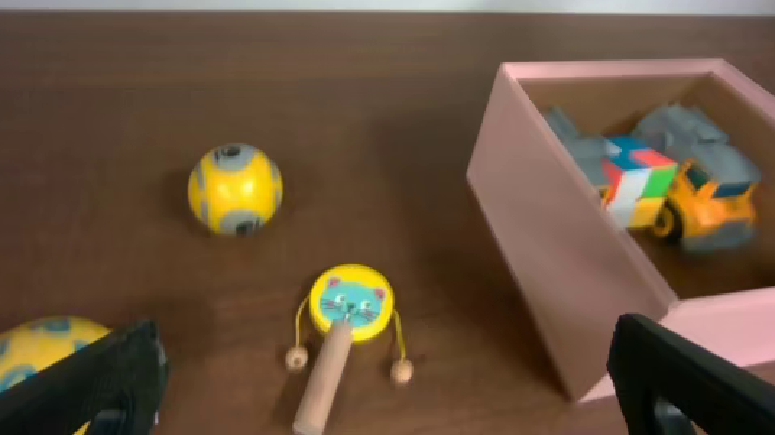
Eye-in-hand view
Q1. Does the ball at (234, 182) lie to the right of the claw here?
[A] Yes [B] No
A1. [B]

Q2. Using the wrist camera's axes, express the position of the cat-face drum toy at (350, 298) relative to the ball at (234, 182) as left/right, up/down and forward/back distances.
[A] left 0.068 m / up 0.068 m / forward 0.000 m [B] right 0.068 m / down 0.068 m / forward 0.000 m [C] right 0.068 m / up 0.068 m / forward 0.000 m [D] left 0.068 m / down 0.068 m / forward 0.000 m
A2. [B]

